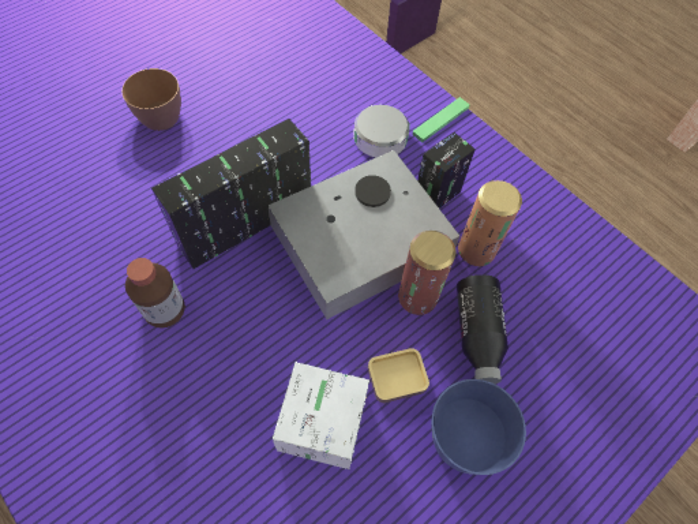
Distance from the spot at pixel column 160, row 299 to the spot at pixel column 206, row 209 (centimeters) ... 12.1
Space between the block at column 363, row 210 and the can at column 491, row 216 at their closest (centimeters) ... 0.8
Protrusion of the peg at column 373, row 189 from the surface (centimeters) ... 0.6
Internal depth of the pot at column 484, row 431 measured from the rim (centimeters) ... 4.8
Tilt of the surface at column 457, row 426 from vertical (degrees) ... 90
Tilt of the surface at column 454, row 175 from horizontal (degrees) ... 90
